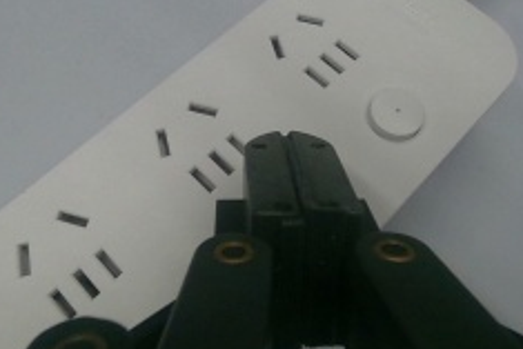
For the round button seen at 395,107, the width is 14 millimetres.
The round button seen at 395,107 and the white power strip seen at 366,61 are 16 millimetres apart.
